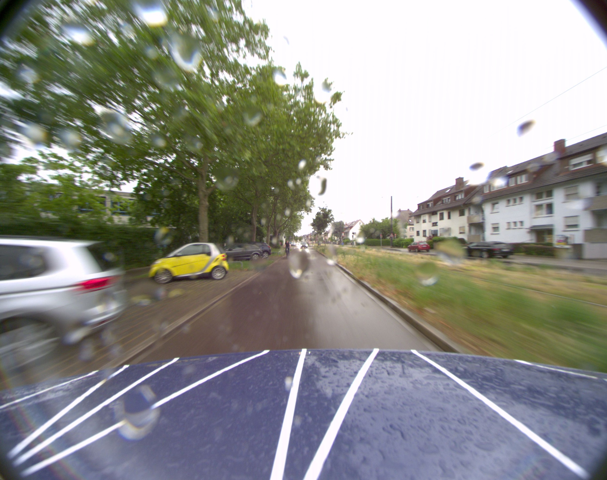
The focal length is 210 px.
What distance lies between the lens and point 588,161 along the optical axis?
1912 centimetres

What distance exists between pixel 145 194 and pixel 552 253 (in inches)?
1258

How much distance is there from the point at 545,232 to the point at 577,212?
11.1 ft

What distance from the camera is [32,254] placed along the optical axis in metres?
2.73

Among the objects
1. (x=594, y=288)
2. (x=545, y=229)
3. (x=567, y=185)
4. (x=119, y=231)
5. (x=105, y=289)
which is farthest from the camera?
(x=545, y=229)

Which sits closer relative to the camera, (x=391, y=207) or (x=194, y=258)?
(x=194, y=258)

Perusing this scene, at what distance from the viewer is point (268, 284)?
8.43m

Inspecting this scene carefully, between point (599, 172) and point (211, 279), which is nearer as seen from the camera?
point (211, 279)

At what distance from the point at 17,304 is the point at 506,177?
1506 inches

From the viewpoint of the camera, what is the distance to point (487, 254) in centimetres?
1823

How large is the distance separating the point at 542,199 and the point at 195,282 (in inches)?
1305

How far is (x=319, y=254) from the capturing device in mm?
26409

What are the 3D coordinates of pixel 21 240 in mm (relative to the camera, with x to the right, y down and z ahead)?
(-9130, -60, 6884)

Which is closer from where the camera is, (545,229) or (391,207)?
(545,229)

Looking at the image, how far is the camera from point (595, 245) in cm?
1783

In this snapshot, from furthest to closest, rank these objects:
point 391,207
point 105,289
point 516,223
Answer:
point 391,207 > point 516,223 > point 105,289

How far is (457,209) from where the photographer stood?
3448 cm

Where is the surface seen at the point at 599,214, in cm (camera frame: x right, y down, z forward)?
(2562, -246, 1852)

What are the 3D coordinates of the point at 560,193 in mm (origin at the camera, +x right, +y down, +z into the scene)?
(24797, -4690, 20652)

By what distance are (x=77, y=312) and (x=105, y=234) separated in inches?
378

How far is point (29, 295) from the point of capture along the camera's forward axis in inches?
102

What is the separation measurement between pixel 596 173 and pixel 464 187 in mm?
19785

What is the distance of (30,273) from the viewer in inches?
104
